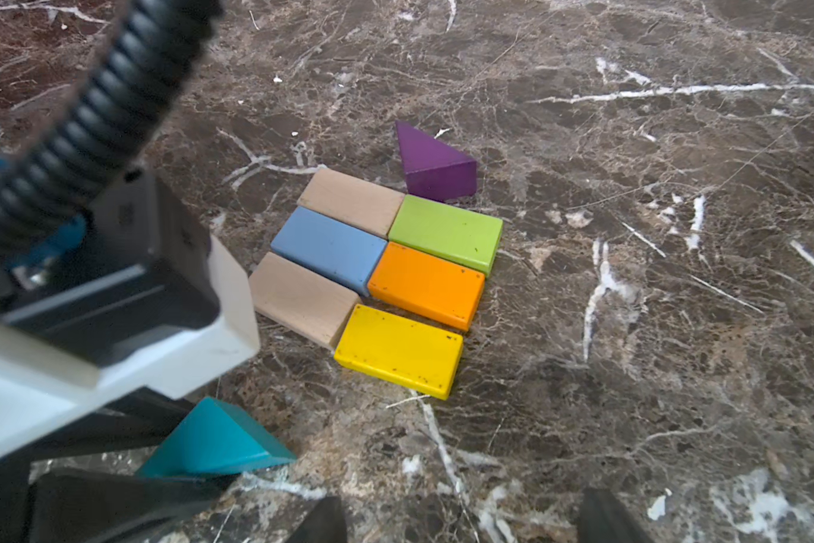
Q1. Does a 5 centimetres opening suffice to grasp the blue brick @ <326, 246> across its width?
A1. Yes.

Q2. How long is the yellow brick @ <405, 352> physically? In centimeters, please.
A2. 6.0 centimetres.

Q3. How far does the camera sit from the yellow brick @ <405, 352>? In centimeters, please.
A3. 19.8 centimetres.

